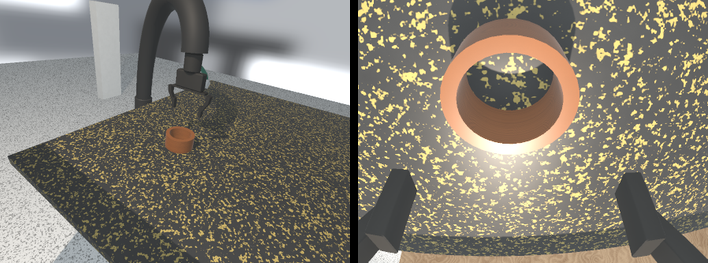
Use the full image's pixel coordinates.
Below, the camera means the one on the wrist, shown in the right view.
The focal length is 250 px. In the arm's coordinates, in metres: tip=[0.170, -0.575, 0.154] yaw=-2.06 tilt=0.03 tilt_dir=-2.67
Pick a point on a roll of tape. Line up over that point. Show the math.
Roll of tape: at (514, 123)
Where the gripper would land: (513, 63)
Gap right in the picture ~ 0.001 m
Gap up in the picture ~ -0.048 m
Picture right, in the arm's axes = (cos(yaw), sin(yaw)) = (cos(-2.06), sin(-2.06)) = (-0.470, -0.883)
Picture up, in the arm's axes = (-sin(yaw), cos(yaw)) = (0.883, -0.470)
Move = gap right * picture right + gap up * picture up = 0.001 * (-0.470, -0.883) + (-0.048) * (0.883, -0.470) = (-0.043, 0.022) m
Target = tip + move = (0.170, -0.575) + (-0.043, 0.022) = (0.127, -0.553) m
Distance to move = sqrt((-0.043)**2 + 0.022**2) = 0.048 m
Lined up before the move (within 0.02 m)? 0.048 >= 0.02, so no
